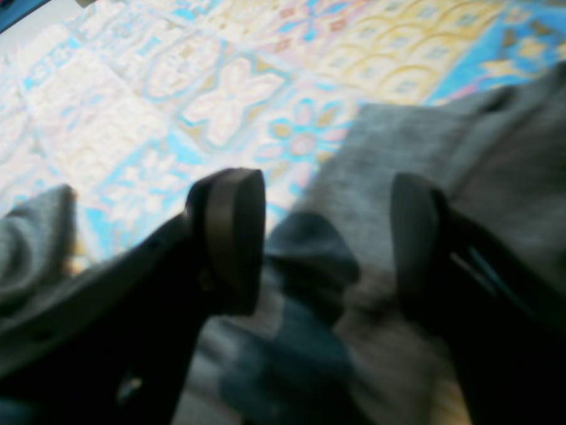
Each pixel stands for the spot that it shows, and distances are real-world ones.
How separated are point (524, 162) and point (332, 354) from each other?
97 mm

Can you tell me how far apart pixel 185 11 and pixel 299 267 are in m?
0.356

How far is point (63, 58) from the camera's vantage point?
471 mm

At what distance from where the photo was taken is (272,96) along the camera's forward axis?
239 millimetres

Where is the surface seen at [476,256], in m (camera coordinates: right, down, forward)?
(0.042, 0.009, 0.070)

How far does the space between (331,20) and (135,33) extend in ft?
0.849

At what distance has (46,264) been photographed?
0.764ft

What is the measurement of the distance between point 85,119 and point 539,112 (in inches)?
14.37

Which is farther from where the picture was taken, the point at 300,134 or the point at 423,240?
the point at 300,134

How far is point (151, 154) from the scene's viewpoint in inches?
10.59

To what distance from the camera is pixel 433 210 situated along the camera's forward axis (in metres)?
0.082

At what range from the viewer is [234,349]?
0.434 ft

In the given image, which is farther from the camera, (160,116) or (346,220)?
(160,116)

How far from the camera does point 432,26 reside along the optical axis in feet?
0.666

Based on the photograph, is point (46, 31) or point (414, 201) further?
point (46, 31)

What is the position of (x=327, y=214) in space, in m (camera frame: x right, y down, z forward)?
(0.020, 0.001, 0.146)

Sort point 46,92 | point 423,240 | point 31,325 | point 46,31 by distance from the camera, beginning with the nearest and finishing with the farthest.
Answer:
point 31,325, point 423,240, point 46,92, point 46,31

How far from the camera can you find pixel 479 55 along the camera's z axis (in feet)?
0.574

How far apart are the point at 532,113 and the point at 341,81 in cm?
11.5

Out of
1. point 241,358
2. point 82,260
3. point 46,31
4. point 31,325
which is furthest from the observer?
point 46,31

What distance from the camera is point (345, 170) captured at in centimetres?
15.4

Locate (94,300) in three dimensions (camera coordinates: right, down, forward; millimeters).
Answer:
(-34, 16, 66)

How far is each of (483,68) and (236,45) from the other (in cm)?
20.4
